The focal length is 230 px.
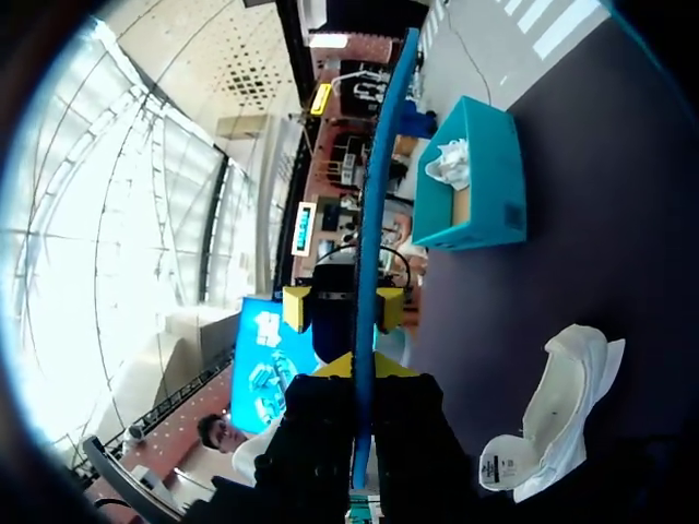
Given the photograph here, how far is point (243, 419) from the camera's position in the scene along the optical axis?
1226 millimetres

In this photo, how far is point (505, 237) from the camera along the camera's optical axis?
38.7cm

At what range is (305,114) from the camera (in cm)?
556.6

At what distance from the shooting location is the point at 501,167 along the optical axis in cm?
35.3

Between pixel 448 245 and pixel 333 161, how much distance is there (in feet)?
22.34

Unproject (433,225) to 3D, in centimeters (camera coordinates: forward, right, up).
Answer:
(71.2, 22.1, 13.9)

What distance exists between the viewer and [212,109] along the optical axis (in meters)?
3.81

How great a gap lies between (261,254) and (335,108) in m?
4.67

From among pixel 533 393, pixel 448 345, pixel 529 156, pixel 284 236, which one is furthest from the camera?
pixel 284 236

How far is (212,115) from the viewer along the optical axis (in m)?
3.89

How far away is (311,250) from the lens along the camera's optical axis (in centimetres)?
718.9

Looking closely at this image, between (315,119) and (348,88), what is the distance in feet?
6.93

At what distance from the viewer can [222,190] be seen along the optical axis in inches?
199.72

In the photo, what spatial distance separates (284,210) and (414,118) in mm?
5053

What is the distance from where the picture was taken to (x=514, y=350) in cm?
35.2

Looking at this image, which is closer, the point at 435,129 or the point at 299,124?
the point at 435,129

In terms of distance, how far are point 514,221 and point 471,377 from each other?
1.251ft

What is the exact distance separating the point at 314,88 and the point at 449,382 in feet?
23.70

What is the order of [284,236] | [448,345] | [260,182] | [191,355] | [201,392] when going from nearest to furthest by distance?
[448,345], [201,392], [191,355], [260,182], [284,236]

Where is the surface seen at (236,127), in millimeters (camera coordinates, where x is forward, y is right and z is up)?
(4678, -3490, 3854)

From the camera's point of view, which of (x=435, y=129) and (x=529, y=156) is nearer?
(x=529, y=156)

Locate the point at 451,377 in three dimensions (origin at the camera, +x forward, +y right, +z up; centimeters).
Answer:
(58.3, 25.3, -31.6)

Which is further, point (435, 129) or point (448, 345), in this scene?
point (435, 129)
